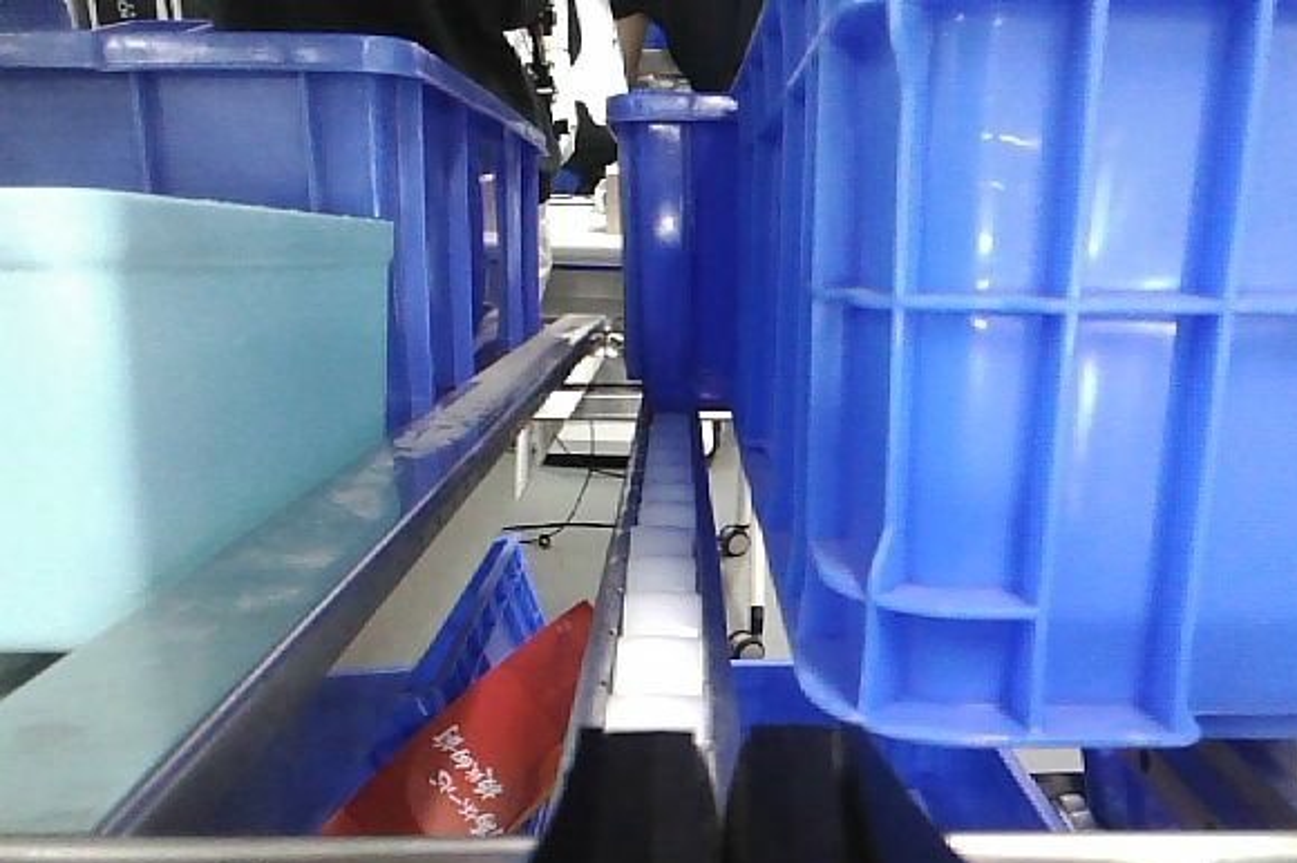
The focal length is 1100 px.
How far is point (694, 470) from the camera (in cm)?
52.3
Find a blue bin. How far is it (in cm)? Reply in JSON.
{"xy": [341, 124], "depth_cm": 45.8}
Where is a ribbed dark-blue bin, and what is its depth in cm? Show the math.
Location: (678, 135)
Opposite edges: (671, 92), (671, 408)
Span in pixels = 408 - 92 = 316 px
Real span: about 17.0 cm
Depth = focal length * real span / span in pixels = 1100 * 17.0 / 316 = 59.2 cm
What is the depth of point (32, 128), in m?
0.441
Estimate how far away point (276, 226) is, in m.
0.359
